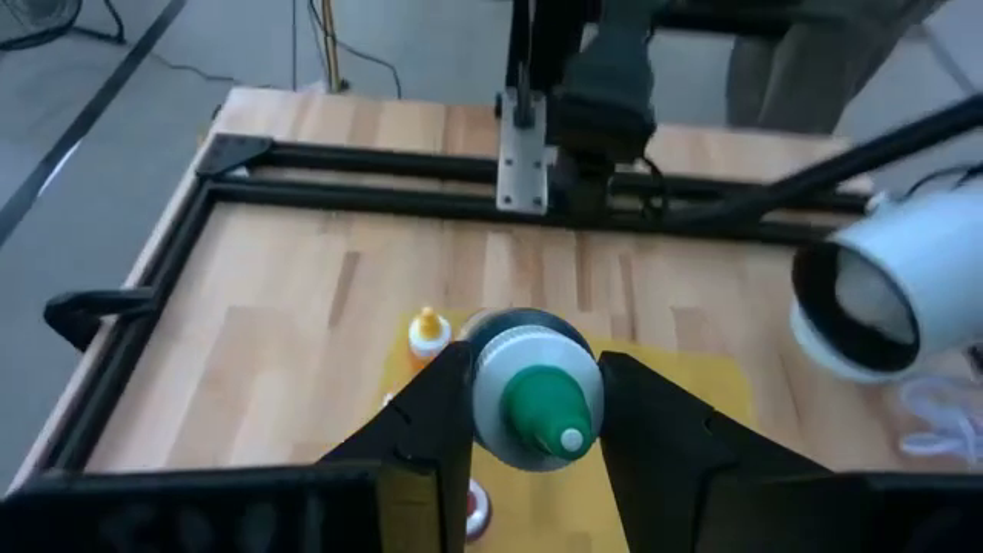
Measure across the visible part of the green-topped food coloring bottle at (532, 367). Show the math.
Actual size ≈ 3.6 cm
Edges: (523, 309), (549, 470)
Size in the image = sqrt((549 - 523)^2 + (470 - 309)^2) = 163 px
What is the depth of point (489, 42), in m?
2.165
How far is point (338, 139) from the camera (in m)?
0.547
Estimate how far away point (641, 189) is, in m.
0.523
